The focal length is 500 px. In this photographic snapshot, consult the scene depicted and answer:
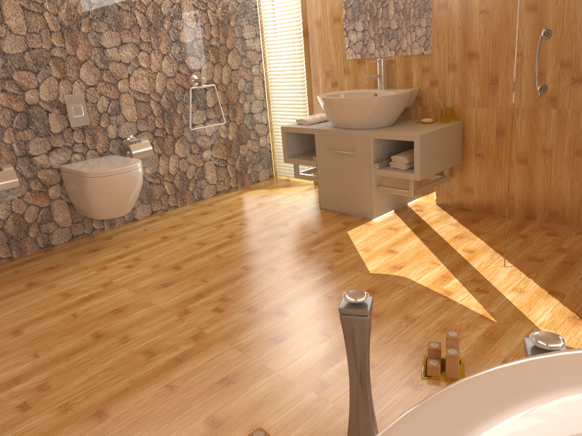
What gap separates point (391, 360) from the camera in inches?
71.2

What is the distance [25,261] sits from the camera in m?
3.06

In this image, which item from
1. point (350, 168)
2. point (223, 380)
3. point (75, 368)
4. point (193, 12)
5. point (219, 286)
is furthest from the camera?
point (193, 12)

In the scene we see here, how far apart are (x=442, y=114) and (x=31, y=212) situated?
2626 mm

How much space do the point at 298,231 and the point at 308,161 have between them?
0.59 m

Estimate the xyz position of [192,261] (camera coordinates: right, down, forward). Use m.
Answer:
(-0.55, 0.25, 2.84)

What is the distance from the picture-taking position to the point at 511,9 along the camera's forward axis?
277cm

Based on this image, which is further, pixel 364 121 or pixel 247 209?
pixel 247 209

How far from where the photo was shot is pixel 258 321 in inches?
84.6

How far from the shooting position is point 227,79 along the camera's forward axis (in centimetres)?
400

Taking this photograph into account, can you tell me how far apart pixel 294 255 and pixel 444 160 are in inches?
43.4

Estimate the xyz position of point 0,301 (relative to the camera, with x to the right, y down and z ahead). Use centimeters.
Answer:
(-147, 42, 256)

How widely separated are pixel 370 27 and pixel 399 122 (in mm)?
704

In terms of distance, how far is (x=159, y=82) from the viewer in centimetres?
359

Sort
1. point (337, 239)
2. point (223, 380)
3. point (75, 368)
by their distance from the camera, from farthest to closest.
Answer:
1. point (337, 239)
2. point (75, 368)
3. point (223, 380)

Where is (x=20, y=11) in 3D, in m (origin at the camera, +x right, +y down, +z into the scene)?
(-1.56, -1.19, 2.91)

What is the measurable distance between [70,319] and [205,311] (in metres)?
0.63

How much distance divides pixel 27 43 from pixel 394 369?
8.98 ft

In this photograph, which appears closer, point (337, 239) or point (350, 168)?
point (337, 239)

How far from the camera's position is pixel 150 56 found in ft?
11.5

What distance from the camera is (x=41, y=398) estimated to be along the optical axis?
69.7 inches

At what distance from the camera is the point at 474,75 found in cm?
302

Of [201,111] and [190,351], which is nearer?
[190,351]
